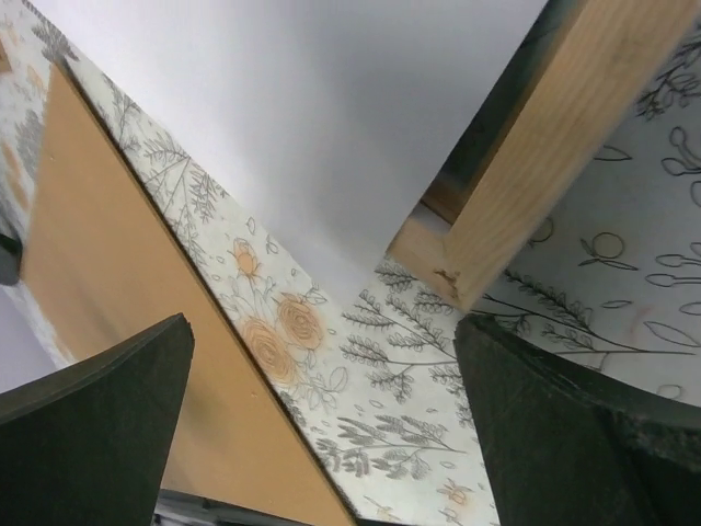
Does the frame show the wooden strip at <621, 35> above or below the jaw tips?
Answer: above
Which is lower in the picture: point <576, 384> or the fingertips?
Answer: point <576, 384>
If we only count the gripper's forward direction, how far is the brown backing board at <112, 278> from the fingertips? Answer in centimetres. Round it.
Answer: 14
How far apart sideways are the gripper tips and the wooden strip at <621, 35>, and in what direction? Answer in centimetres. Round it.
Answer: right by 5
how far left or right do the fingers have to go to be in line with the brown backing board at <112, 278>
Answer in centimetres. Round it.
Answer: left by 16
